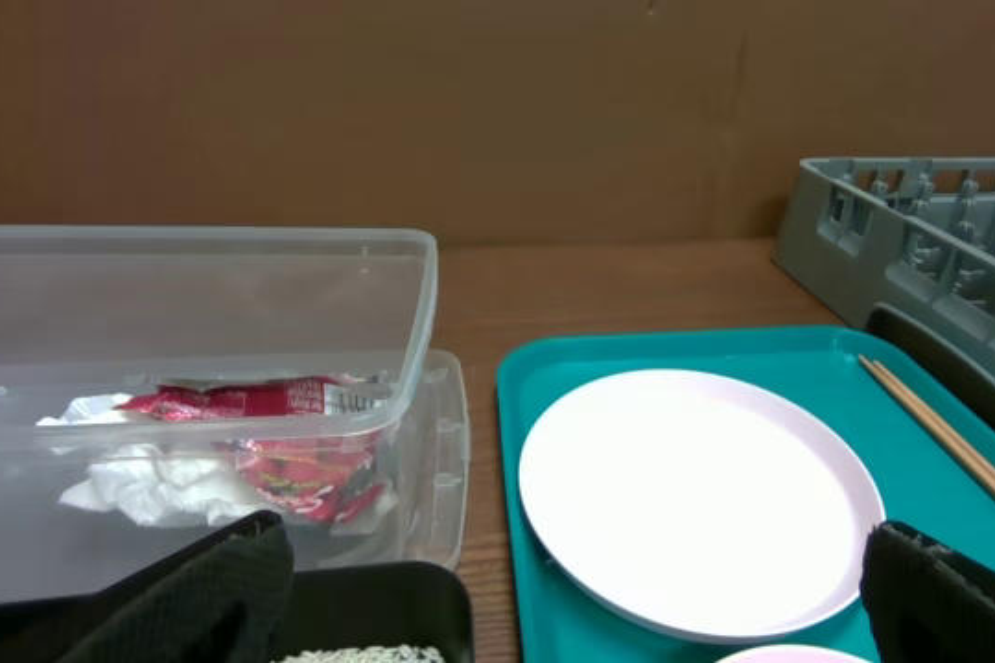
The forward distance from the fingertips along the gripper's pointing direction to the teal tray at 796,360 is 328 millimetres.
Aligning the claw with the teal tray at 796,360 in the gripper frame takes 163 millimetres to the right and 145 millimetres down.
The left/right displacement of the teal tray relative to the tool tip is 163 millimetres to the right.
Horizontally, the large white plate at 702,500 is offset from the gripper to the right.
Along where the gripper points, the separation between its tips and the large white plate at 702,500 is 178 millimetres.
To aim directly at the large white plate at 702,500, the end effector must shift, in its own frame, down.
